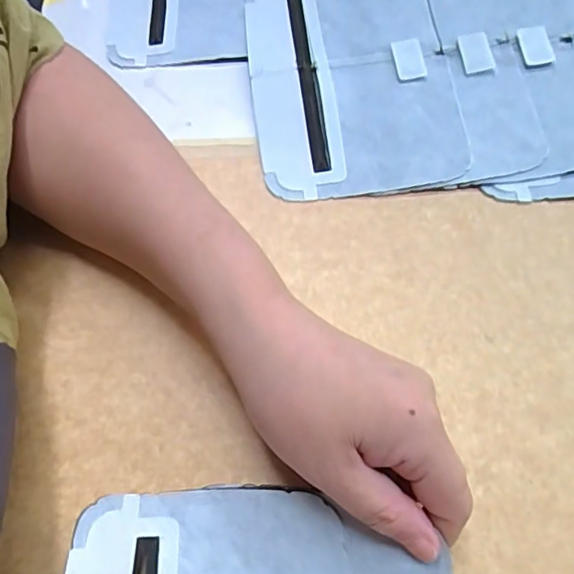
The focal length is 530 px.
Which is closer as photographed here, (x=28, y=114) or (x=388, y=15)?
(x=28, y=114)

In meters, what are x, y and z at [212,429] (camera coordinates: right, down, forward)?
(-0.039, 0.075, 0.275)

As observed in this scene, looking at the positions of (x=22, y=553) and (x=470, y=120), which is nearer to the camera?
(x=22, y=553)

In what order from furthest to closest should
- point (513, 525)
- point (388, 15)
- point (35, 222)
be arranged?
point (388, 15), point (35, 222), point (513, 525)

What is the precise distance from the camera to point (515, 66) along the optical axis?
375 millimetres

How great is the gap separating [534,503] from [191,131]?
0.992ft

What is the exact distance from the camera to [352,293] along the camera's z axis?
1.008ft

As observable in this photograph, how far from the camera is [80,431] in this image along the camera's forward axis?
27.6 centimetres

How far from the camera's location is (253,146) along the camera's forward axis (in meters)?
0.355

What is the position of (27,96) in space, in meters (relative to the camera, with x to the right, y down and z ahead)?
(-0.130, -0.095, 0.269)

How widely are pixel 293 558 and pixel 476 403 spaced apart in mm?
123

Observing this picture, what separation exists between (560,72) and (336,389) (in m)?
0.299

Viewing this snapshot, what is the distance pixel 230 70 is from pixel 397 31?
0.398 ft

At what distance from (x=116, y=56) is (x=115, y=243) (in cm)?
19.2

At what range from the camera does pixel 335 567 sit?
0.767 feet

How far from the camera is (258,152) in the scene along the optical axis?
35.2cm

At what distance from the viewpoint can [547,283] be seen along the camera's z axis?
0.307m

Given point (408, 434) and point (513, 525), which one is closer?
point (408, 434)

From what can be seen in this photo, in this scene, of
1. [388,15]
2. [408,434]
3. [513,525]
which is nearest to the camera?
[408,434]

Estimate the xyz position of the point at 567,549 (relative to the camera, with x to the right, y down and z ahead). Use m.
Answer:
(0.133, 0.124, 0.247)

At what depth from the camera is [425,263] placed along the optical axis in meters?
0.314

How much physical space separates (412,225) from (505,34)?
0.170 meters

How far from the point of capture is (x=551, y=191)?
0.333m
